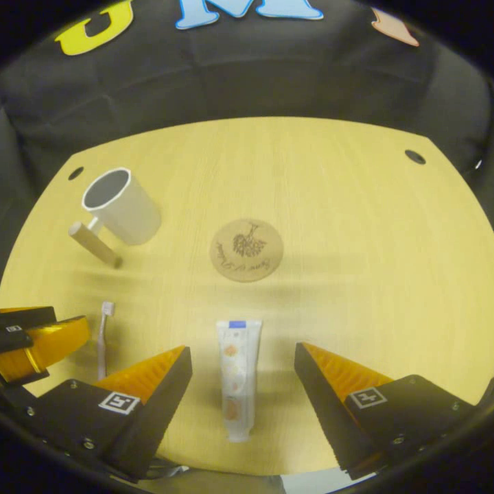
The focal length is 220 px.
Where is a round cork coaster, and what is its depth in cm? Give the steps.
Position in the image: (248, 242)
Endpoints: (210, 250), (283, 250)
Size in pixels = 283 - 210 = 73 px
Real size ≈ 9.2 cm
Distance = focal length × real size / size in pixels = 220 × 9.2 / 73 = 27.7 cm
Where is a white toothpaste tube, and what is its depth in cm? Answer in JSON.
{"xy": [238, 331], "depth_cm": 21.8}
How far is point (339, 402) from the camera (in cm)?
7.0
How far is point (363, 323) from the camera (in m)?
0.214
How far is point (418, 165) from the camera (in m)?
0.341
